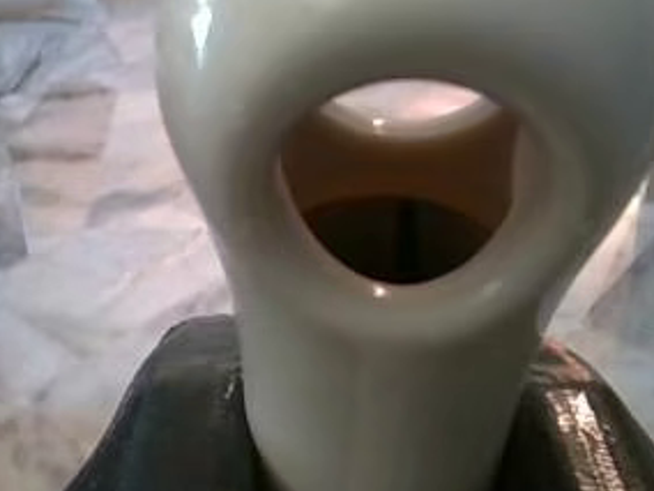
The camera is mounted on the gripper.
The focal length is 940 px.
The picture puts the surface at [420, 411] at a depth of 0.063 m.
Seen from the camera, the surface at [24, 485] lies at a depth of 1.081 m.
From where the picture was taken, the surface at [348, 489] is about 0.069 m away.
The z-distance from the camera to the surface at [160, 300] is 1.372 m.
